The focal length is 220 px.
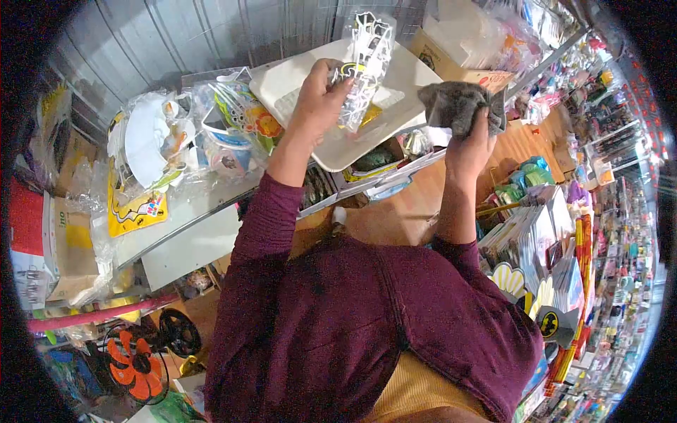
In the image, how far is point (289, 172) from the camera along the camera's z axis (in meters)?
0.26

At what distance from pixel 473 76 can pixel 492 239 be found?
2.068 feet

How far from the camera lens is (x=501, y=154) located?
1.83 m

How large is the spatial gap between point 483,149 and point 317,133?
221 millimetres

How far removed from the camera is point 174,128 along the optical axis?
243 millimetres

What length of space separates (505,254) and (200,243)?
114.6cm

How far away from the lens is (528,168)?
4.535ft

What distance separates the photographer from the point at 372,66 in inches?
9.86

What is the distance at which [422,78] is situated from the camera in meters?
0.41

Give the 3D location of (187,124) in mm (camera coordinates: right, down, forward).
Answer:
(-245, -143, 258)

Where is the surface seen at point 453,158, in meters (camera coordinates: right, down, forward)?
(0.162, -0.082, 0.279)

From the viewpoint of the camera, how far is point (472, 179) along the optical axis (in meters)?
0.27

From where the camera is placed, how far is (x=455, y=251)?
335mm

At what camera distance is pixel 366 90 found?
26.2cm

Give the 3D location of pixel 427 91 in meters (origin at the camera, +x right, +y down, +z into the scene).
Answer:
(0.134, -0.194, 0.281)

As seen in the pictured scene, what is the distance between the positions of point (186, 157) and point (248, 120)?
0.391 ft
